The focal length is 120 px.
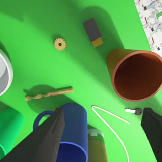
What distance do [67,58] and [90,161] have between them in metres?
0.224

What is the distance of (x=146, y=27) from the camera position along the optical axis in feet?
2.903

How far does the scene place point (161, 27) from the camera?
879 millimetres

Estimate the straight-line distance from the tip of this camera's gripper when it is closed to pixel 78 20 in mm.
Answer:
195

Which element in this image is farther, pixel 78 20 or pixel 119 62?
pixel 78 20

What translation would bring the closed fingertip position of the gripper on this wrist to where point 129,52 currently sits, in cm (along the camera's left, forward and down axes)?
(-4.3, 4.4, -6.6)

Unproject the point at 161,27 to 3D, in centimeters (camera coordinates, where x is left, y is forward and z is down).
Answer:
(-64.2, 88.0, -42.6)

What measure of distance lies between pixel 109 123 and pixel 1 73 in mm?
290

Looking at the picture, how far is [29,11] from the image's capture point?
22.3 centimetres

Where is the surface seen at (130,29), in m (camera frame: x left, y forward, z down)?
(-0.099, 0.224, -0.104)

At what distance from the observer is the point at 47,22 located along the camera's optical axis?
0.228 meters

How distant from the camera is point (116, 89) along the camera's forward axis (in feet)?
0.494

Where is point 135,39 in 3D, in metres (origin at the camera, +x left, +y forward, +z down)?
(-0.114, 0.231, -0.086)

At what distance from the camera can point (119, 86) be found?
0.180 metres

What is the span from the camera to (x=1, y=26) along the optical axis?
0.234 m

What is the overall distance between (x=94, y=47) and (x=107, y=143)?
281 millimetres

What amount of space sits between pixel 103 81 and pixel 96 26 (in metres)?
0.120

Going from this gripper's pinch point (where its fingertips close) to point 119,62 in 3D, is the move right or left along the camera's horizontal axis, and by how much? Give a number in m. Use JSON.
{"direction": "right", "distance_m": 0.028}

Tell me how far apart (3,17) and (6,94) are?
16.8 centimetres

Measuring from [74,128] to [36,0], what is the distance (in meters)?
0.243

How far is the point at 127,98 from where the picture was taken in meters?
0.157

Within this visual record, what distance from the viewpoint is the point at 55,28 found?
9.10 inches
